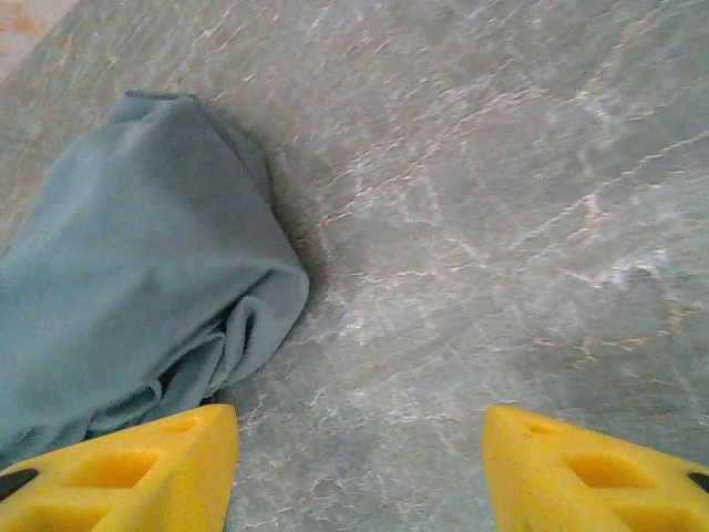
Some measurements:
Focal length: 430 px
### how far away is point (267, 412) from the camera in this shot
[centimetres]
Roughly 26.4 cm from the viewpoint.

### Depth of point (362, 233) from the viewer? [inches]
Roughly 9.3 in.

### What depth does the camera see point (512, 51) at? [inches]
About 7.7 in.

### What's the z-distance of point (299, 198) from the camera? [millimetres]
Close to 262 mm.

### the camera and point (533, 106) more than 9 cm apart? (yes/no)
yes

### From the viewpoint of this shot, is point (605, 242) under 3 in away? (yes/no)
no

